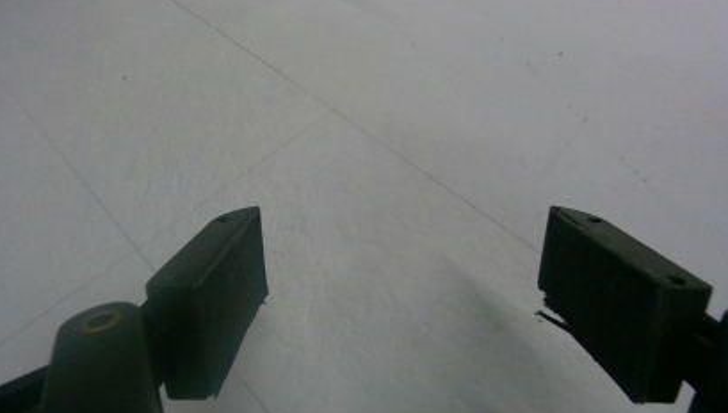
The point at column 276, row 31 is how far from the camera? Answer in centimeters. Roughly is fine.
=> Around 20cm.
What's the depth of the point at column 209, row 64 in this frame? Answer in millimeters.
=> About 188mm from the camera.
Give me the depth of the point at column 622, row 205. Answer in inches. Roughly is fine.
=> I'd estimate 6in.
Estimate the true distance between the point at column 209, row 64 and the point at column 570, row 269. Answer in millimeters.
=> Estimated: 179mm.
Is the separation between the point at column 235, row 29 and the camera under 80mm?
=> no
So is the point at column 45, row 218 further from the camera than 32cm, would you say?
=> no
